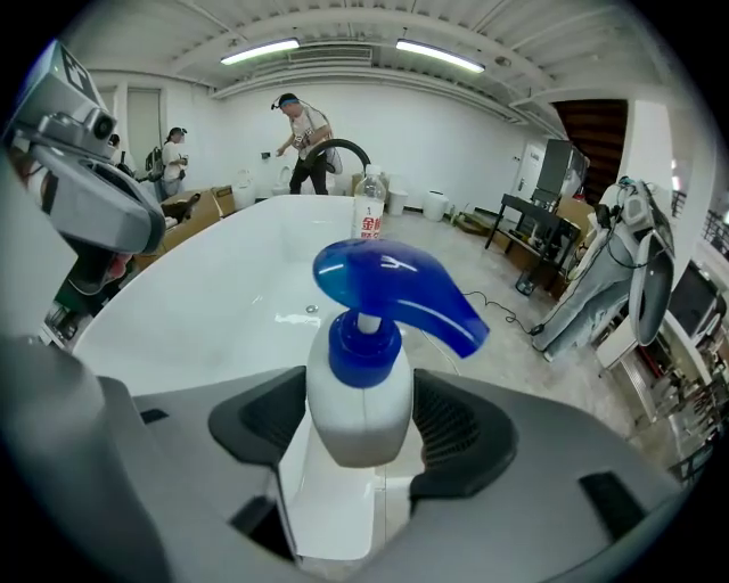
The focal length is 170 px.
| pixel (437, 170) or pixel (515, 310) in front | pixel (515, 310) |
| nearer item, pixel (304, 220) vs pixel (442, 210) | pixel (304, 220) |
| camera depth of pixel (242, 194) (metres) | 2.98 |
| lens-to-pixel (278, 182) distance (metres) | 3.11 |
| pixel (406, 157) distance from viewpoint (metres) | 2.97 |
